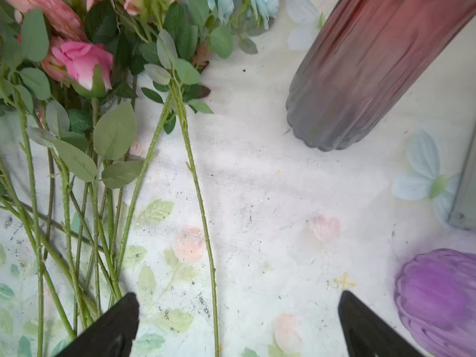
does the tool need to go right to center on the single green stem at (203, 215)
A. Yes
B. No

B

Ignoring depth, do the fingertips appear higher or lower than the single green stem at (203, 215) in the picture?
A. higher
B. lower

B

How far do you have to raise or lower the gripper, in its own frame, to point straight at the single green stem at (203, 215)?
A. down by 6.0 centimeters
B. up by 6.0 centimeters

A

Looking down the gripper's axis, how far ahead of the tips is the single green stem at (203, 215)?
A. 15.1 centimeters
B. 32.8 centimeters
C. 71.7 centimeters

A

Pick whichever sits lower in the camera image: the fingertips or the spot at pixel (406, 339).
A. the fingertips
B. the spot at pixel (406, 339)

B

